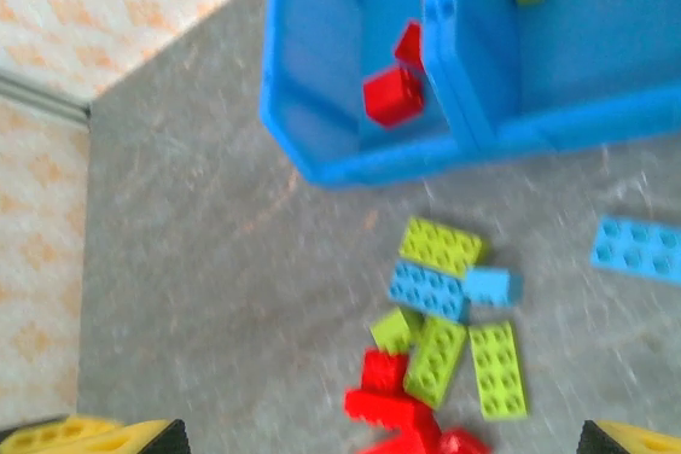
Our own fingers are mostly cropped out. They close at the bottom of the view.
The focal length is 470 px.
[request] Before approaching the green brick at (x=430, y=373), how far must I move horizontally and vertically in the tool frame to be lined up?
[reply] right by 1.5 inches / down by 6.2 inches
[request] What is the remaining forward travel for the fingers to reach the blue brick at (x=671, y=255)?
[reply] 7.1 inches
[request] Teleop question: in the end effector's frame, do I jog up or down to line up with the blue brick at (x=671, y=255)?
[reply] down
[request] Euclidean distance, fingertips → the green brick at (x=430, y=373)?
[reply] 10.7 inches
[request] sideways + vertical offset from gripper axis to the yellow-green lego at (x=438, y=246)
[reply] right by 1.7 inches / down by 2.9 inches
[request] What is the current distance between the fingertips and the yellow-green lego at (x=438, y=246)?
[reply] 10.8 inches
